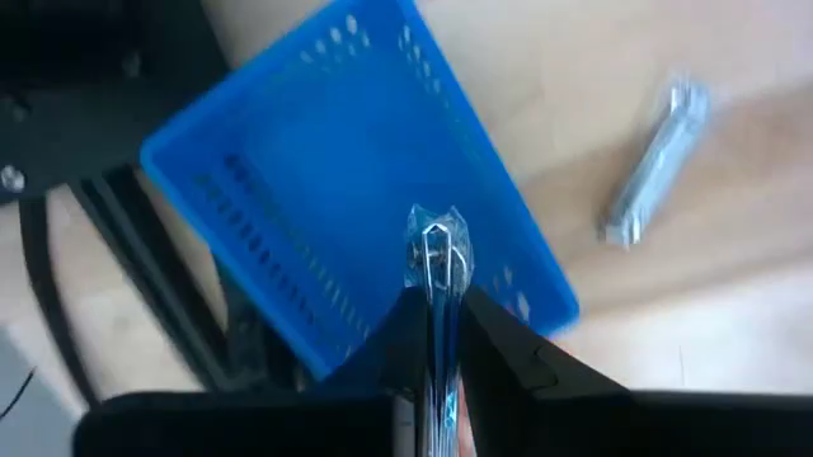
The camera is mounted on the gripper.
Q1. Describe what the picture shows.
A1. A dark gripper holds something in clear, shiny wrapping over an empty blue basket, with a silvery wrapped item lying on a wood-toned surface to the right.

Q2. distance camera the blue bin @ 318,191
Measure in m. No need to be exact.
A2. 0.21 m.

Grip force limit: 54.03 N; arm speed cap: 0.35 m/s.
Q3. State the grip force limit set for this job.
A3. The grip force limit is 54.03 N.

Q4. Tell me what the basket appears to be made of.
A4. Blue plastic

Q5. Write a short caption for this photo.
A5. A gripper holds a shiny wrapped item above a blue basket.

